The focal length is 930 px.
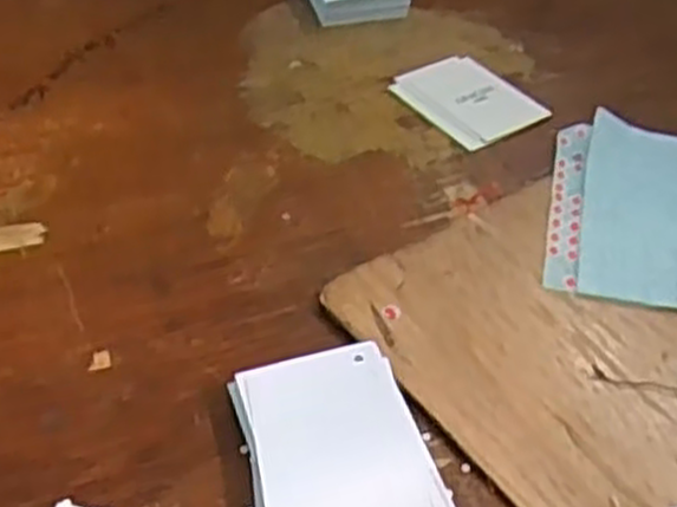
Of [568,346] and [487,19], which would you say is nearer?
[568,346]

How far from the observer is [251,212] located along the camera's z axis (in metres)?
0.57

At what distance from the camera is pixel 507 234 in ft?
1.80

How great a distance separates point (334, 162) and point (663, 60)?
275 millimetres

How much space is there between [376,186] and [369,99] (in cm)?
9.4

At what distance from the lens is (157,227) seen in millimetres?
552

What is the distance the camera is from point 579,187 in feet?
1.89

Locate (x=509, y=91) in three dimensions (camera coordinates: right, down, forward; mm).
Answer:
(121, -115, 654)

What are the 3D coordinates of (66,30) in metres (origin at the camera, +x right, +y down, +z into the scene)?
(-0.211, -0.173, 0.710)

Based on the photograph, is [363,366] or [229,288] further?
[229,288]

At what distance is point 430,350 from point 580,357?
76 mm

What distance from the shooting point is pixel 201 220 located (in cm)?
55.9

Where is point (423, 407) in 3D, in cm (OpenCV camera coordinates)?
(4.1, 7.4, 45.5)

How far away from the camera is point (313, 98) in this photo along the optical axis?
652mm

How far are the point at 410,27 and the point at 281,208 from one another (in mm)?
238

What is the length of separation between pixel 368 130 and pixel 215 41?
157mm

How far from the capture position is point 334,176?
59.2 centimetres

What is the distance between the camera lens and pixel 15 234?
54.5cm

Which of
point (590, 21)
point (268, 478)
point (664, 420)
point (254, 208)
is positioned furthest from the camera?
point (590, 21)

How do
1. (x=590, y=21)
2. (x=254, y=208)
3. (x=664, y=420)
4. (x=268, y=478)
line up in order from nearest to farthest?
(x=268, y=478) → (x=664, y=420) → (x=254, y=208) → (x=590, y=21)

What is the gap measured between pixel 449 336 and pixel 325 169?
0.16 meters

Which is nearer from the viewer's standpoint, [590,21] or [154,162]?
[154,162]

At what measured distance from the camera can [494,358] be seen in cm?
47.8
